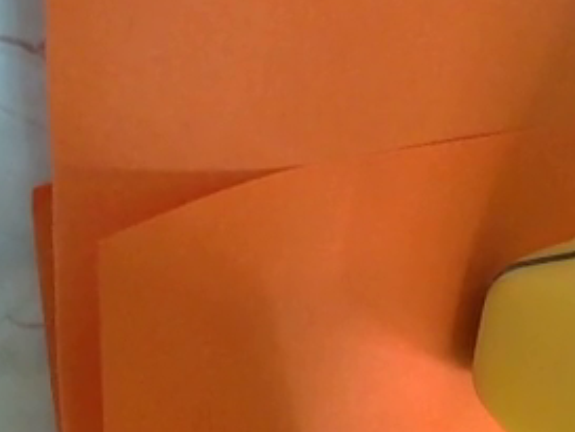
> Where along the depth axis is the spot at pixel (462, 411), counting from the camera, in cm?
9.6 cm.
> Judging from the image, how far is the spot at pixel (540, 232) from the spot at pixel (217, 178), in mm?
42 mm.
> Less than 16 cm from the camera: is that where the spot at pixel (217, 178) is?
Yes.
